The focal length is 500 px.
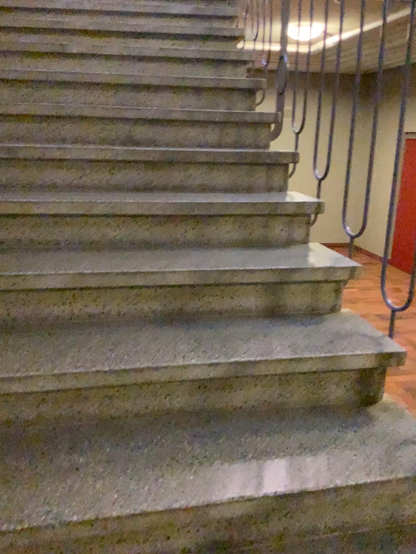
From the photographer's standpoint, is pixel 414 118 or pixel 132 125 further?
pixel 132 125

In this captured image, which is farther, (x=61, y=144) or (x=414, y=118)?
(x=61, y=144)

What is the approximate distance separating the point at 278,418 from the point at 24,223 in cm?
108

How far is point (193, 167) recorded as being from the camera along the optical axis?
2093 millimetres

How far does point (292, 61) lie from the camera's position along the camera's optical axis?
2183 mm

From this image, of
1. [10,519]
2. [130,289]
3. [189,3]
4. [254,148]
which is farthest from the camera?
[189,3]

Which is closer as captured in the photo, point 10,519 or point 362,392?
point 10,519

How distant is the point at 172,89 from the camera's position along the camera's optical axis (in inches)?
99.0

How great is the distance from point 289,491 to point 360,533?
0.23 m

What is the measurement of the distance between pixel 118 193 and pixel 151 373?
2.69 feet

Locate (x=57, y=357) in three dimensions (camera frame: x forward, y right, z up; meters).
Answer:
(1.28, -0.38, -0.20)

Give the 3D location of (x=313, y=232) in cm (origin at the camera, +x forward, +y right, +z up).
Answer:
(196, 41, 17)

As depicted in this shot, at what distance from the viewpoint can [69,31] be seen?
2.91 m

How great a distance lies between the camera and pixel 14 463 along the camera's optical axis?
3.67 feet

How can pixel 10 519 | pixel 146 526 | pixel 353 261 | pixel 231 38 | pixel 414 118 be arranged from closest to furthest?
pixel 10 519, pixel 146 526, pixel 414 118, pixel 353 261, pixel 231 38

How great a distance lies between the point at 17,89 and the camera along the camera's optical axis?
7.65 ft

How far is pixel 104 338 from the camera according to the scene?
1.39 meters

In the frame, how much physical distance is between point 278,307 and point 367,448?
0.55 m

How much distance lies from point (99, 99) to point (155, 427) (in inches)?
65.4

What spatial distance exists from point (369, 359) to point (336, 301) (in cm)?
33

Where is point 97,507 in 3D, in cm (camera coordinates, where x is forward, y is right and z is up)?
(101, -22, -46)

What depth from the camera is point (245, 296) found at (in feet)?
5.28

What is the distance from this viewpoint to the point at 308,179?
2.06 meters
